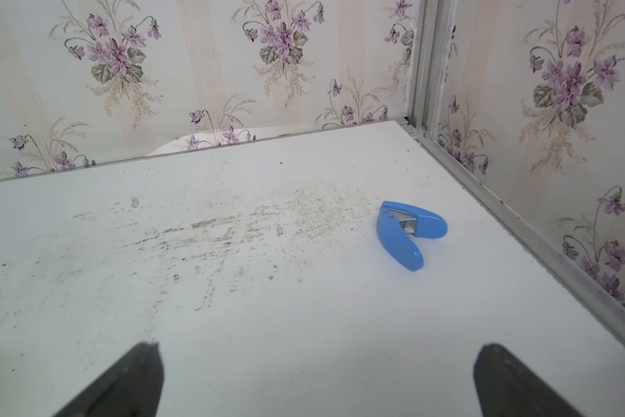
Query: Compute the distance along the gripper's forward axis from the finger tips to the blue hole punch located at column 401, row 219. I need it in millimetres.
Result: 190 millimetres
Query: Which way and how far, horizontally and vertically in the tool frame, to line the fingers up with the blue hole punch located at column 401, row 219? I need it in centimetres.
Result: 8.2 centimetres to the right, then 8.1 centimetres down
